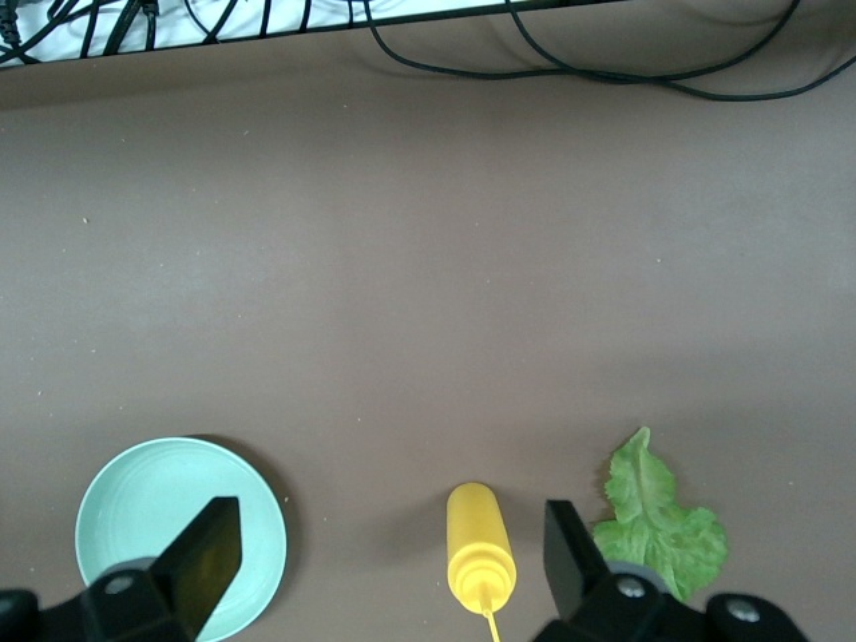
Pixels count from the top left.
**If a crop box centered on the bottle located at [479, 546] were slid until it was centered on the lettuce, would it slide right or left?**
Right

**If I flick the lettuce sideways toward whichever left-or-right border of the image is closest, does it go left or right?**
Right

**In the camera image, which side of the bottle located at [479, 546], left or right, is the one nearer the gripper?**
Left

